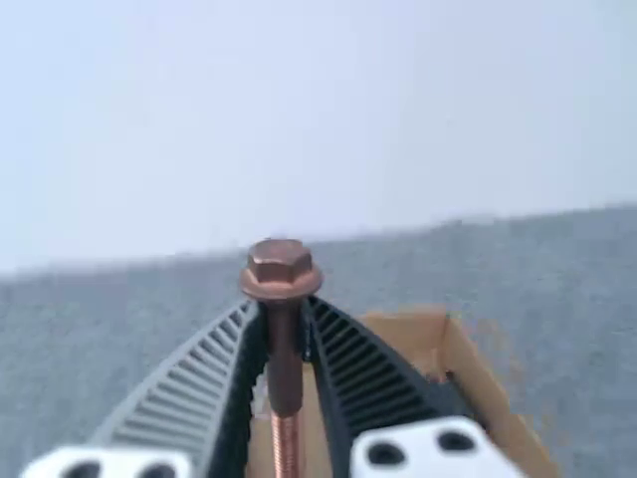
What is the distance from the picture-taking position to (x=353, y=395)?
3.38 inches

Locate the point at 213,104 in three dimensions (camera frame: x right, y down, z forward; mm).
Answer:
(-78, -106, 359)

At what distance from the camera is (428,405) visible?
8.2 centimetres

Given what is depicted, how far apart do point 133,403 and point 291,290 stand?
0.132ft

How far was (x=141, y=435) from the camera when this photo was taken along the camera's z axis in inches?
2.99

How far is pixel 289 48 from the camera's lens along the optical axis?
344 millimetres

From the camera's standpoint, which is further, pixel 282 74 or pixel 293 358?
pixel 282 74

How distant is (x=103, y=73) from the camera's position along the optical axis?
1.060 ft

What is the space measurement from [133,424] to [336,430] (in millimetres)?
36

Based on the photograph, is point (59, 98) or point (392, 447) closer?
point (392, 447)

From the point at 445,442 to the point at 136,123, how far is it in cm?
34.5

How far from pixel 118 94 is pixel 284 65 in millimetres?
126

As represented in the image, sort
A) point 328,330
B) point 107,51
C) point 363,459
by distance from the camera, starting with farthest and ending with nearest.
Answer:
point 107,51 → point 328,330 → point 363,459

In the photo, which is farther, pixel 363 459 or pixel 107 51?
pixel 107 51

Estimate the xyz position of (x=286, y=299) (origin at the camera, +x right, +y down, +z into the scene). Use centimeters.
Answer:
(-0.6, 1.5, 10.6)

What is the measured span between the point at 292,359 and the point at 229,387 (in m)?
0.036

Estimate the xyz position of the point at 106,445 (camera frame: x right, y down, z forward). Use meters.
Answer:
(-0.034, 0.034, 0.075)

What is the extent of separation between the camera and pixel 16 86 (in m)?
0.313

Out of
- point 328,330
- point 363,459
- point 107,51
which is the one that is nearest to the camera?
point 363,459

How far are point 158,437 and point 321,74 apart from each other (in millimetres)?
334

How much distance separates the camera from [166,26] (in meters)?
0.313

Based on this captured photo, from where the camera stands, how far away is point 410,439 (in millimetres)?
71

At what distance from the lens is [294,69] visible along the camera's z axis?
356mm
